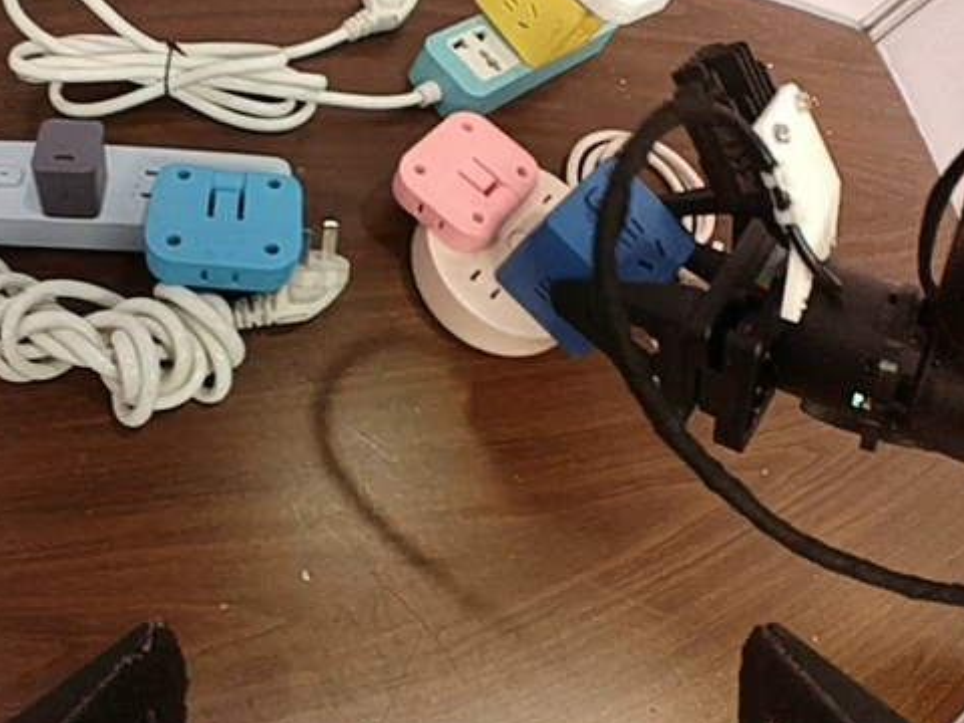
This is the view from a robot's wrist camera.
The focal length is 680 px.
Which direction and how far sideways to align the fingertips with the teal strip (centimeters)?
0.4 cm to the right.
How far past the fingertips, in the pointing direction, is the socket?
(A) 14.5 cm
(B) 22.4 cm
(B) 22.4 cm
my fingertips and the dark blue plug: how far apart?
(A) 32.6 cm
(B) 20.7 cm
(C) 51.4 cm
(B) 20.7 cm
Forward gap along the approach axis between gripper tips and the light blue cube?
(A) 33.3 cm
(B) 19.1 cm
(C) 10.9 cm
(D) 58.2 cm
(B) 19.1 cm
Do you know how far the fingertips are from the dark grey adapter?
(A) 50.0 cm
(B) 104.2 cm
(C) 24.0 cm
(C) 24.0 cm
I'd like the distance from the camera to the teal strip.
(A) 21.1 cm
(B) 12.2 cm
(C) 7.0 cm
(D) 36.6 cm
(D) 36.6 cm
